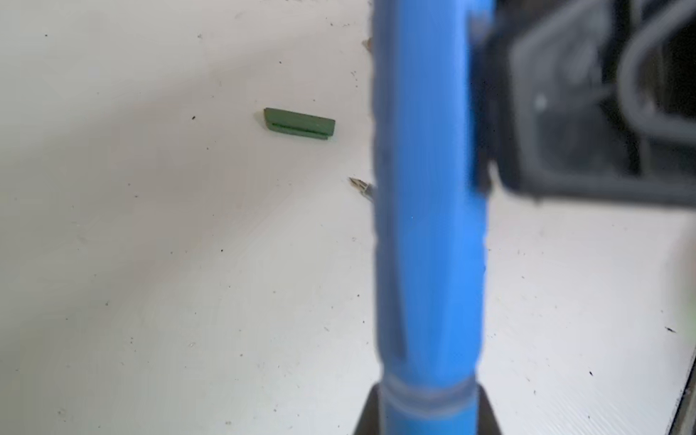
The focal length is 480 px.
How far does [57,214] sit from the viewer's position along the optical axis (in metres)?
0.343

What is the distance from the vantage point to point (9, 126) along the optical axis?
14.36 inches

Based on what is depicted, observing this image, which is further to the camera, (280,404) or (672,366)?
(672,366)

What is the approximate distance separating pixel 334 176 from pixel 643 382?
283 millimetres

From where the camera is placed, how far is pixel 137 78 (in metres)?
0.401

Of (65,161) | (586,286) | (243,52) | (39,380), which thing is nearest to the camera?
(39,380)

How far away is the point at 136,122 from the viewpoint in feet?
1.256

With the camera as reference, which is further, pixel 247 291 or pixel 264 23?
pixel 264 23

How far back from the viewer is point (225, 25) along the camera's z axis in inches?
17.52

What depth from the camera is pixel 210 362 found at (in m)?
0.317

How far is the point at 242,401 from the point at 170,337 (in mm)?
57

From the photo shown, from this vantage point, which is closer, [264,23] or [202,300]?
[202,300]

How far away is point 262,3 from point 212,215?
0.223m

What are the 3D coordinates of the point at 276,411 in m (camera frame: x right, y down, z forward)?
(-0.038, 0.103, 0.311)

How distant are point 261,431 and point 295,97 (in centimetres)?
24.1

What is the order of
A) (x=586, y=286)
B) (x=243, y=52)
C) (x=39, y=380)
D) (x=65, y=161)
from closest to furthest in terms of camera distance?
(x=39, y=380) < (x=65, y=161) < (x=586, y=286) < (x=243, y=52)

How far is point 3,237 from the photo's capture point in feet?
1.089

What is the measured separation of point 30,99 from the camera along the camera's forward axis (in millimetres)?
378

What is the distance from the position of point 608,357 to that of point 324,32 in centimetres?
37.1

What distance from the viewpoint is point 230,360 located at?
320 mm

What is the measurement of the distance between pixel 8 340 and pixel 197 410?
10.7 cm

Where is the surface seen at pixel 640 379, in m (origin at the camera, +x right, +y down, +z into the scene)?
(0.226, 0.116, 0.354)

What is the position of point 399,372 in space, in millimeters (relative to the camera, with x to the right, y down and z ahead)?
(6, 16, 57)
